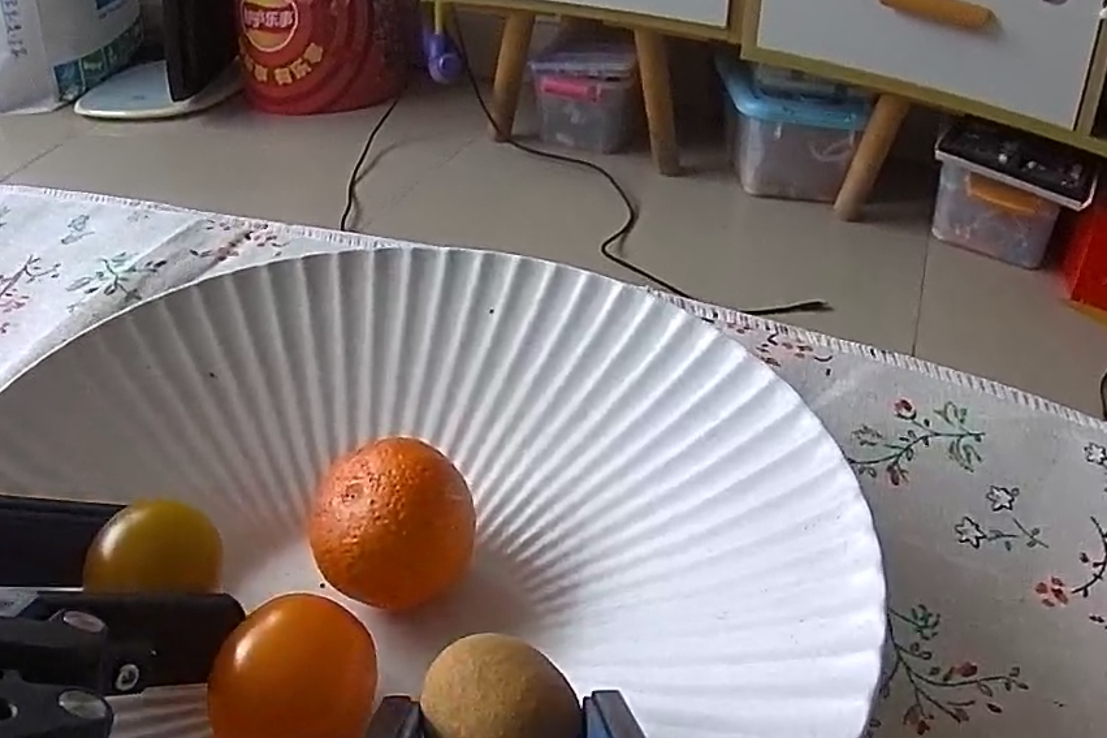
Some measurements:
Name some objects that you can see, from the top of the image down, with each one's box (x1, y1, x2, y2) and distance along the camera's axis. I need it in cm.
1. purple plastic object: [421, 29, 466, 83]; 112.4 cm
2. clear plastic storage box: [528, 42, 643, 155]; 110.6 cm
3. clear plastic storage box: [717, 52, 872, 202]; 103.9 cm
4. clear plastic storage box: [931, 157, 1064, 269]; 97.5 cm

